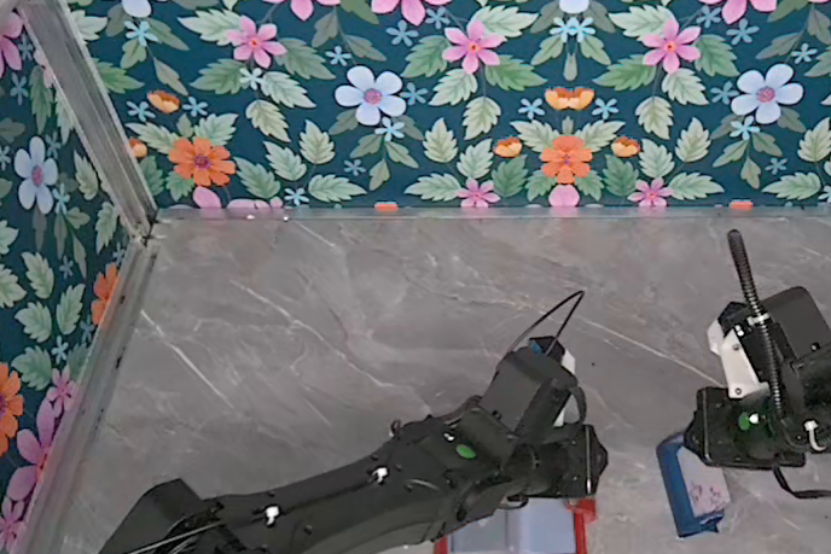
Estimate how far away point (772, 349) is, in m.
0.681
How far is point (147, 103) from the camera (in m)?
1.133
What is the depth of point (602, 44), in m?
1.068
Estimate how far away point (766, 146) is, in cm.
119.1
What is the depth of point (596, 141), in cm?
117.6
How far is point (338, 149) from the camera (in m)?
1.195
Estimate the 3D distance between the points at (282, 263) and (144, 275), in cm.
18.9
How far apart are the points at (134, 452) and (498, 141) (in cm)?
58.7
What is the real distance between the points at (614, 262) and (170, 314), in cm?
58.1
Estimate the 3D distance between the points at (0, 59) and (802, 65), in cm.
92.4
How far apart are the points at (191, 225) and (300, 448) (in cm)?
41.1
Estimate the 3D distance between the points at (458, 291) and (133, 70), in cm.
48.5
